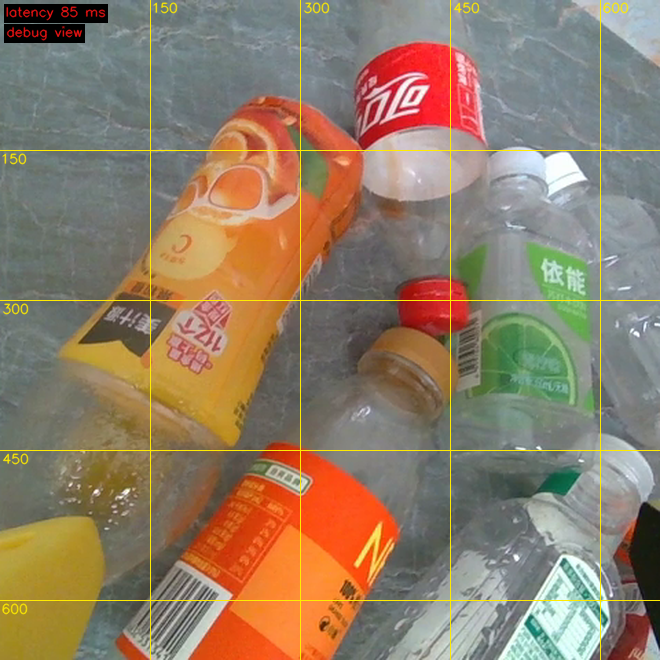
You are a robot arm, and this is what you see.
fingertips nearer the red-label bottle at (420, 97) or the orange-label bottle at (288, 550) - The orange-label bottle
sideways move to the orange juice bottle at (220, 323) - Left: 0.045 m
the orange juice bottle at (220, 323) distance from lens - 0.167 m
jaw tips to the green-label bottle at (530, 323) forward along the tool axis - 0.137 m
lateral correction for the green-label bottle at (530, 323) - Right
